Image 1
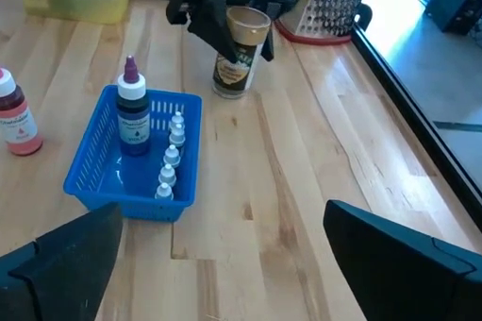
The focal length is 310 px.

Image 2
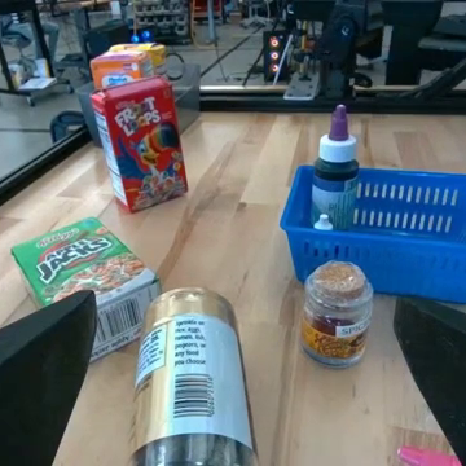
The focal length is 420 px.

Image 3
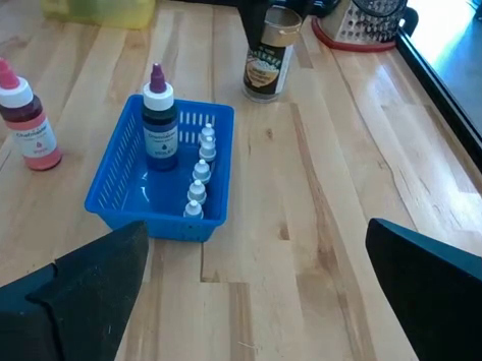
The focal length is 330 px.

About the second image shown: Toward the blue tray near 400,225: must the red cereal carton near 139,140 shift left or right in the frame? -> right
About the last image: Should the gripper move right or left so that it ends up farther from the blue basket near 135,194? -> right
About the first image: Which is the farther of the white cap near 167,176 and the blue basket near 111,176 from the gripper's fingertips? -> blue basket
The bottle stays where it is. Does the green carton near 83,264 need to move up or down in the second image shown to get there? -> up
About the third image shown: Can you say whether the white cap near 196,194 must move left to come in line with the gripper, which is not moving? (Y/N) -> N
